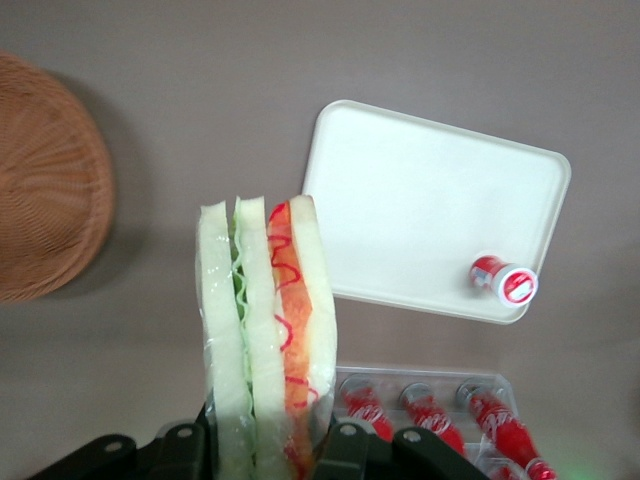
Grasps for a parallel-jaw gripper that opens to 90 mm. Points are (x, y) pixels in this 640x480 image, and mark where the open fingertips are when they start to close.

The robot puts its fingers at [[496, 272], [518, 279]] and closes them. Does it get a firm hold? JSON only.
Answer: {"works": false, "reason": "too_narrow"}

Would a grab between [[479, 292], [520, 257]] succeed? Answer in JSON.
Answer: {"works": true}

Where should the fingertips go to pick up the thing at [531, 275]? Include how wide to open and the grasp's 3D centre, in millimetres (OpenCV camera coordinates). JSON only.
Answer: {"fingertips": [[491, 305], [519, 257]], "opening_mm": 75, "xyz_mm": [248, 49, 525]}

